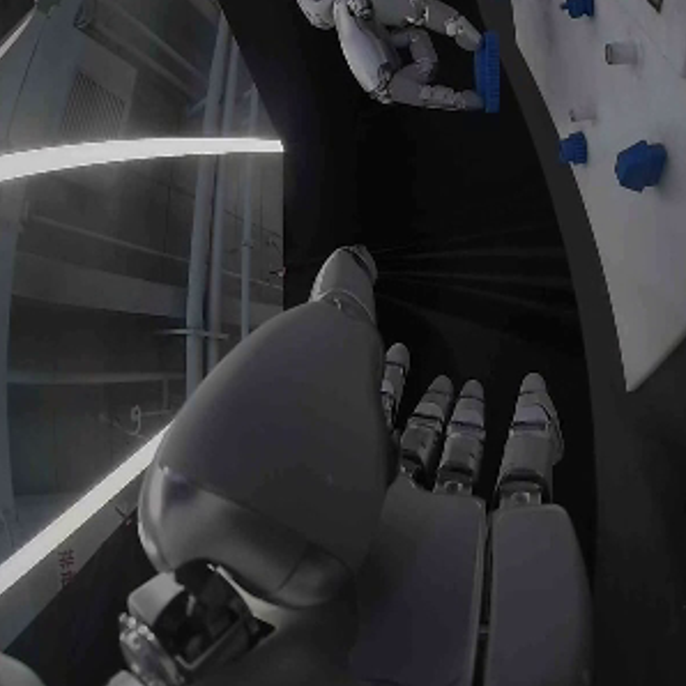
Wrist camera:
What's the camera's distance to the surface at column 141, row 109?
1.79 m
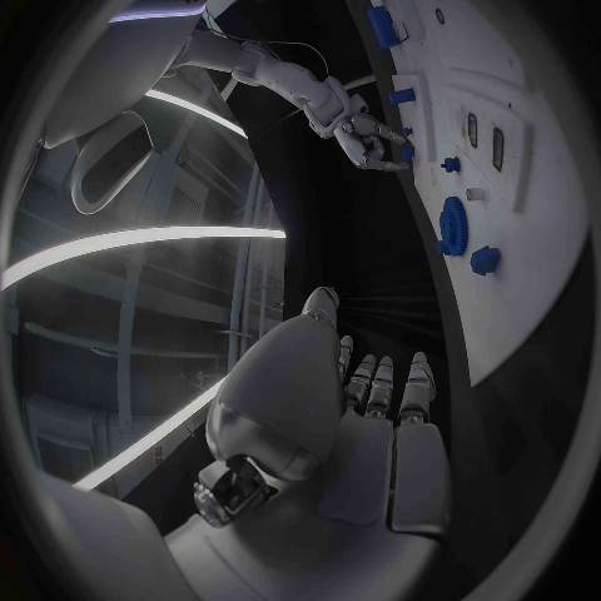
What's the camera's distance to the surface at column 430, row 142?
0.13 m
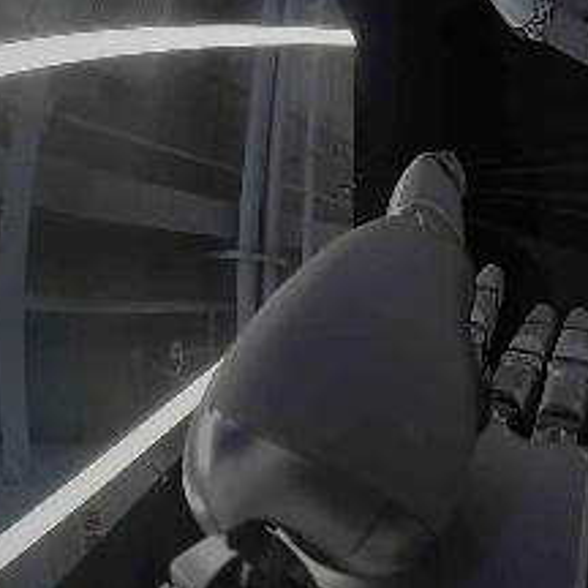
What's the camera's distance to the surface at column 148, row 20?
1.95 m
